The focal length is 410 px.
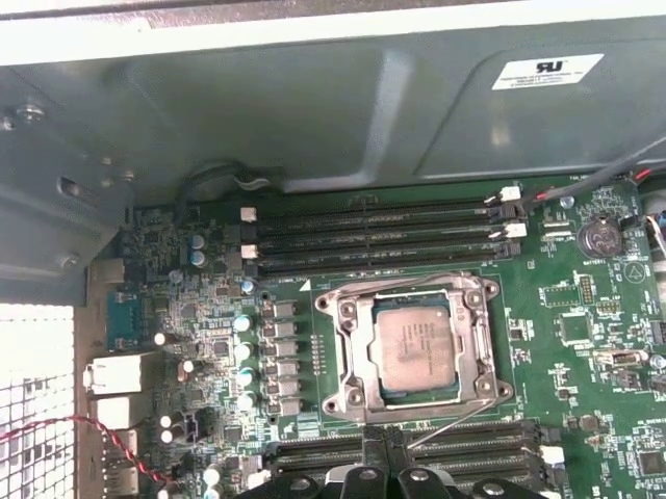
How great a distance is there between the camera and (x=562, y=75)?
0.450 feet

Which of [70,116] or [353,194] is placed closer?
[70,116]

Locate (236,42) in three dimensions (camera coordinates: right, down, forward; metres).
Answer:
(-0.021, -0.047, 0.090)

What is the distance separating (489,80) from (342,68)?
5.0 cm

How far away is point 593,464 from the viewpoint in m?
0.22

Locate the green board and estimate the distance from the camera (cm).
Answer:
(583,313), 23.0 cm

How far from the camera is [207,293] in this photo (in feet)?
0.76

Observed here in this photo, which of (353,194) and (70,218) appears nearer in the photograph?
(70,218)

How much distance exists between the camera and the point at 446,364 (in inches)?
8.55

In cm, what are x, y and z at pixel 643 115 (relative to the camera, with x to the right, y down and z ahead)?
(13.3, -6.0, 17.4)

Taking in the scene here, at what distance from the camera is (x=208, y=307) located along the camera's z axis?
0.23m

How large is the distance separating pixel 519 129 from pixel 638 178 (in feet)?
0.29

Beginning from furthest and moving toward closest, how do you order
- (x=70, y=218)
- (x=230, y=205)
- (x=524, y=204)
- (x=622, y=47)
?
(x=230, y=205)
(x=524, y=204)
(x=70, y=218)
(x=622, y=47)

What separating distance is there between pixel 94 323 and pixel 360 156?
158 millimetres

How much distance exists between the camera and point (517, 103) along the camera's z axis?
0.15 metres

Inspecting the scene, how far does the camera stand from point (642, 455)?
0.22 metres

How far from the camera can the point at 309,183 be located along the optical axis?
0.23 meters

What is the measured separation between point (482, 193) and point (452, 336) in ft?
0.28

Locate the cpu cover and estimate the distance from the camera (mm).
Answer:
(354, 348), 220 mm
